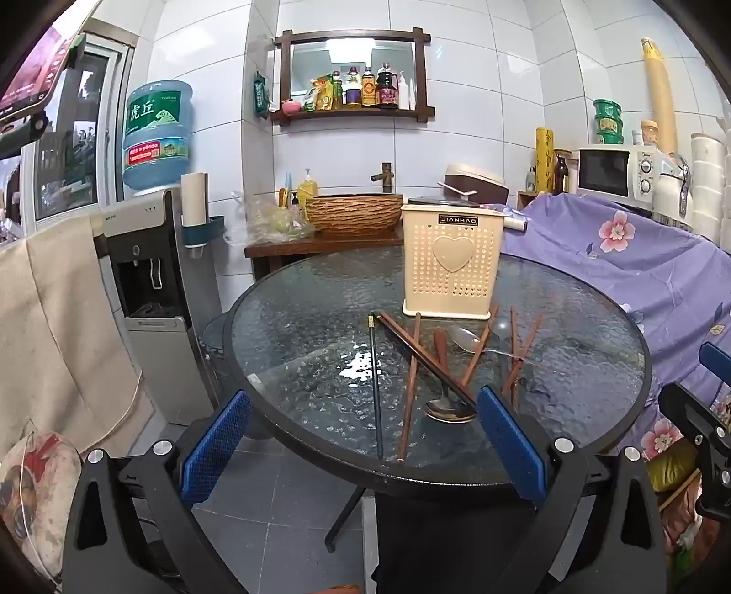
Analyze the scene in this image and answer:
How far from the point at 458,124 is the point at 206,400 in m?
1.667

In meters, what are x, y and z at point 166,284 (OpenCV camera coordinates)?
(-0.636, -0.075, 0.733)

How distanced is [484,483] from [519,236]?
2.952ft

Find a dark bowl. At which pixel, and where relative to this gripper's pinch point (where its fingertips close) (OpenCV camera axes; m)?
(450, 409), offset (0.077, 0.057, 0.102)

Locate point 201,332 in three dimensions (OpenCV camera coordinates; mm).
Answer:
(-585, 89, 877)

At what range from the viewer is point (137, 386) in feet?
2.620

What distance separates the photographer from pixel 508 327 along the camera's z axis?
367 mm

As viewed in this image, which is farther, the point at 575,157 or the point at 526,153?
the point at 526,153

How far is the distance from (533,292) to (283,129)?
1271 millimetres

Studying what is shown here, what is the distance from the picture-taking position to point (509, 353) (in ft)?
1.012

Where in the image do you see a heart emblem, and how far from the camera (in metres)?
(452,261), 0.357 metres

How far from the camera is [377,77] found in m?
0.955

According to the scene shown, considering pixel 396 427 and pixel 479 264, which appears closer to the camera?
pixel 396 427

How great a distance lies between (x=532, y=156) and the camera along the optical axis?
116.9 cm

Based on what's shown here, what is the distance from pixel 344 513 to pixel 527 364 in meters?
0.637

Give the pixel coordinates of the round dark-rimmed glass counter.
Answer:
(324,404)

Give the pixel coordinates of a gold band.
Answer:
(371,321)

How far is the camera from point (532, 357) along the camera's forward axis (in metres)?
0.297

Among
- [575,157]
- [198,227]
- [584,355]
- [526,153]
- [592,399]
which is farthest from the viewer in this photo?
[526,153]

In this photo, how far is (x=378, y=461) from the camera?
18.1 centimetres

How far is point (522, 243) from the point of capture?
83.3cm
